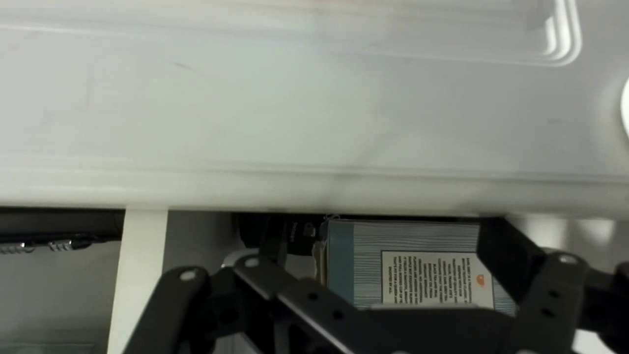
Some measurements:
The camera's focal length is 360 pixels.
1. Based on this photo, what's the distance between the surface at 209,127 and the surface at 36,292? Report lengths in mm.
362 millimetres.
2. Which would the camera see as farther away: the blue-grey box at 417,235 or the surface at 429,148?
The blue-grey box at 417,235.
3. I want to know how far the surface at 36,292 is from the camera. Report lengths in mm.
361 millimetres.
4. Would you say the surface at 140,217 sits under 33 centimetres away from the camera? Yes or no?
Yes.
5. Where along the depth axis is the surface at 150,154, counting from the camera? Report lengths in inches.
4.9 inches.
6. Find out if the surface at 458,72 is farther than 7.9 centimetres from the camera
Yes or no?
Yes.
